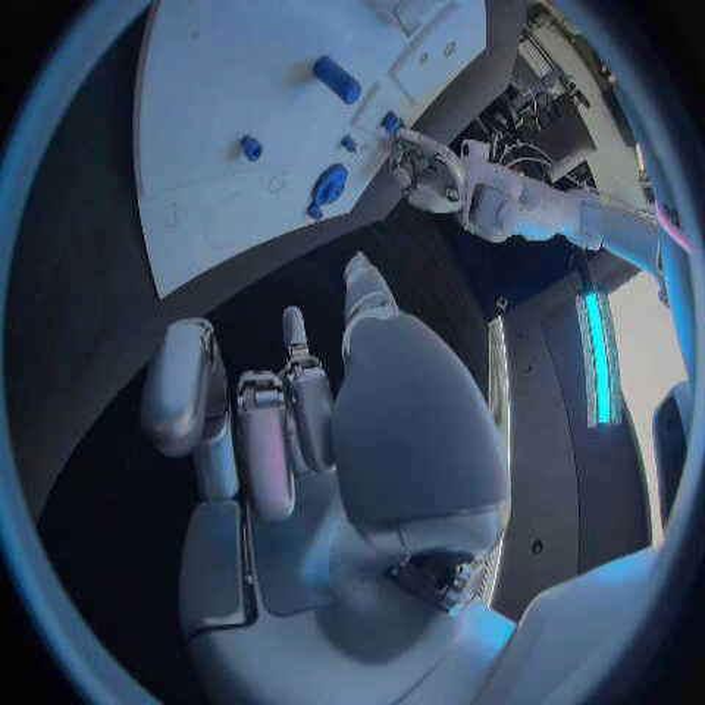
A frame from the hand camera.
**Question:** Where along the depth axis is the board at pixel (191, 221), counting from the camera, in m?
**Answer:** 0.12 m.

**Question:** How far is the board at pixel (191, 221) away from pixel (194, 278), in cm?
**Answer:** I'd say 9 cm.

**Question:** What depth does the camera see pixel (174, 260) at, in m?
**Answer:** It's roughly 0.14 m from the lens.

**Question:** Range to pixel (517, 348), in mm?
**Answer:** I'd say 1854 mm.

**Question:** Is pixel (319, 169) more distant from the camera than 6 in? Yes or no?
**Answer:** yes

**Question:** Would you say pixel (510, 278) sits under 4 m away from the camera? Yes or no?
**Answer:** yes

